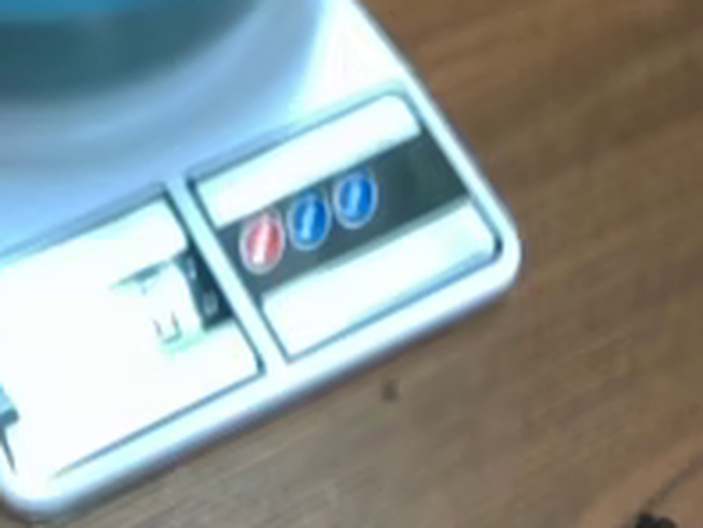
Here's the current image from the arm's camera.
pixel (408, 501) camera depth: 308mm
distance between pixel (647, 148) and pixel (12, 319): 193mm
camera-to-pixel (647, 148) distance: 368mm
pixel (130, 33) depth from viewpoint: 254mm
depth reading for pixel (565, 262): 346mm
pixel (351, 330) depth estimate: 310mm
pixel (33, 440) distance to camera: 281mm
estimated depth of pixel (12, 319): 289mm
